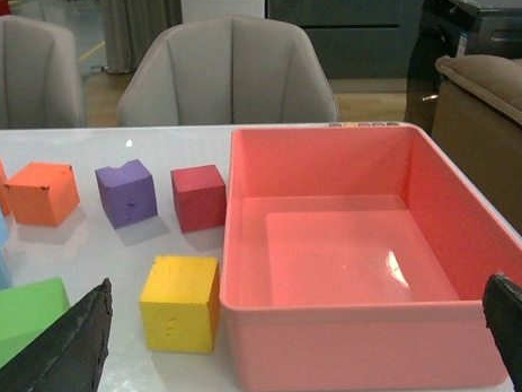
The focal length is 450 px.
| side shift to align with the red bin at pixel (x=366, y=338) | 8.4 cm to the right |
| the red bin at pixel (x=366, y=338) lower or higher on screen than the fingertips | lower |
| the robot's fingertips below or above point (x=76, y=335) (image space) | above |
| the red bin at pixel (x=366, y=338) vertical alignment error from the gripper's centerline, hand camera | 19.2 cm down |
